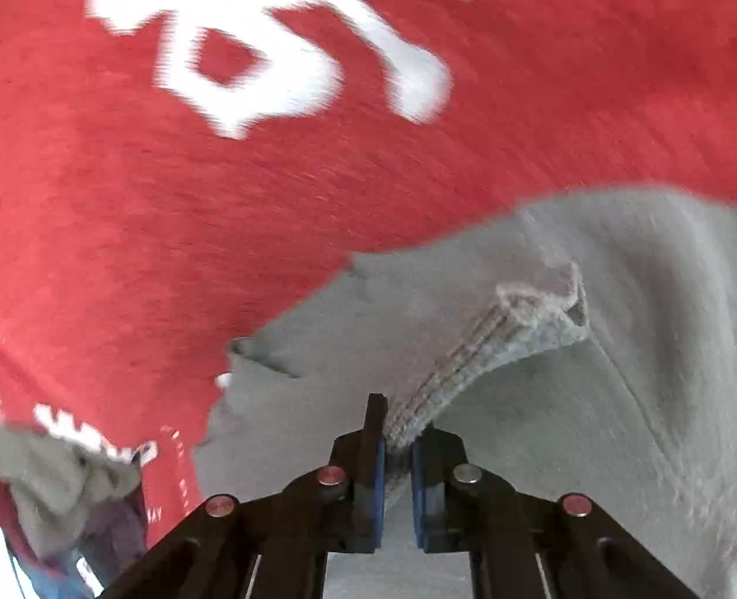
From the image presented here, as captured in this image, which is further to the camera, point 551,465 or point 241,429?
point 241,429

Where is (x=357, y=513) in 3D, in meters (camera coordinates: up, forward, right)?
(-0.044, 0.065, -0.003)

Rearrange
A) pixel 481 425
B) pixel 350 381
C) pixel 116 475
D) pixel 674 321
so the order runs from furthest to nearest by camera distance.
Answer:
pixel 116 475, pixel 350 381, pixel 481 425, pixel 674 321

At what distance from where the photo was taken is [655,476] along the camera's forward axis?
0.328 feet

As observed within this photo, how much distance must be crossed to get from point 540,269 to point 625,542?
139 millimetres

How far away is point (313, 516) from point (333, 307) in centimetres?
20.5

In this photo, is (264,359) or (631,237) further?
(264,359)

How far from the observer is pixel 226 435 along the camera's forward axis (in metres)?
0.336

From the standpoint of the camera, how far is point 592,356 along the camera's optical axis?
0.133 meters

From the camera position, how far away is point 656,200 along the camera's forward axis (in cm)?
12.7

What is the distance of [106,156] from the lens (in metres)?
0.132

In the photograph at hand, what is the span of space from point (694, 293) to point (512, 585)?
0.141 meters

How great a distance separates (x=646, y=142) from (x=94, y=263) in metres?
0.353

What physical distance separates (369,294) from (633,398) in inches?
6.70

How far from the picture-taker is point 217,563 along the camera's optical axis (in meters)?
0.047

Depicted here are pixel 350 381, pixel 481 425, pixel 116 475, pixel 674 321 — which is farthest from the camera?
pixel 116 475

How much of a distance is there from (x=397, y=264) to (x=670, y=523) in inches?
8.38

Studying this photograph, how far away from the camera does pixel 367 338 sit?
23.5 centimetres

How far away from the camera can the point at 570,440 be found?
0.130 metres

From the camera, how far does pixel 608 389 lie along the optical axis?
124 mm

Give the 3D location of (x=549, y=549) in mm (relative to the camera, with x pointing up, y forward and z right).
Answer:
(-51, 54, 36)

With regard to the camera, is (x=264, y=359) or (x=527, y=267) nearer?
(x=527, y=267)

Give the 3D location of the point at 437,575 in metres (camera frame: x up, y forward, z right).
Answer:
(-0.149, 0.151, 0.034)
